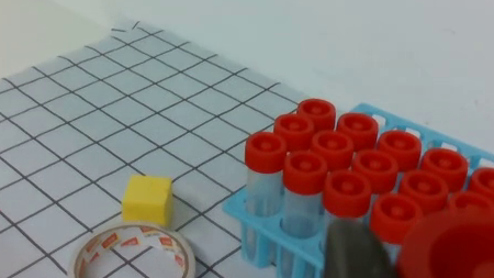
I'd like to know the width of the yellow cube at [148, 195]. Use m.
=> It's about 0.036 m across.
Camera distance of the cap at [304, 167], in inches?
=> Somewhere near 16.8 in.
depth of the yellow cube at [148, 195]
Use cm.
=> Estimated at 49.9 cm.
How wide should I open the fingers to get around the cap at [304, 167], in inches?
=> It's about 1.0 in across.
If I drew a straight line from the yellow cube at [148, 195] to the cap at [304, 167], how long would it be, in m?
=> Close to 0.130 m.
